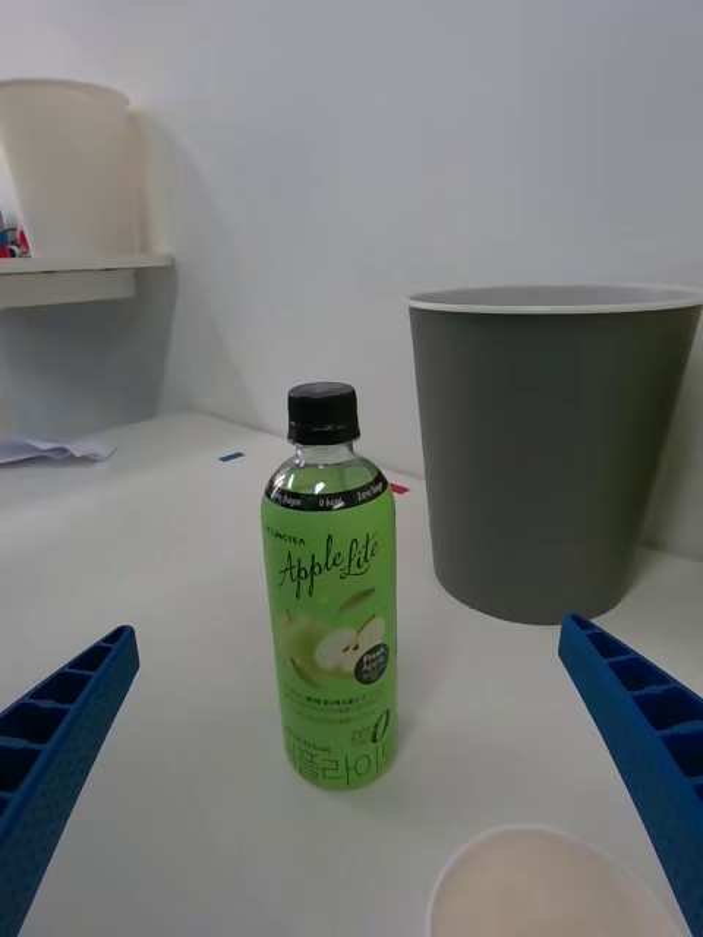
Input: Looking at the picture, what's the actual width of the bottle at (333,589) (mm)? No need to be exact. Answer in a sentence.
Output: The width of the bottle at (333,589) is 61 mm.
Input: In three-dimensional space, how far apart are the gray bin at (549,439) and the bottle at (333,589) (mm)? No need to be exact. Answer in a sentence.
Output: As the crow flies, the gray bin at (549,439) to the bottle at (333,589) is 189 mm.
Input: What's the depth to the bottle at (333,589) (mm)? No need to be exact. Answer in a sentence.
Output: The range from the camera to the bottle at (333,589) is 252 mm.
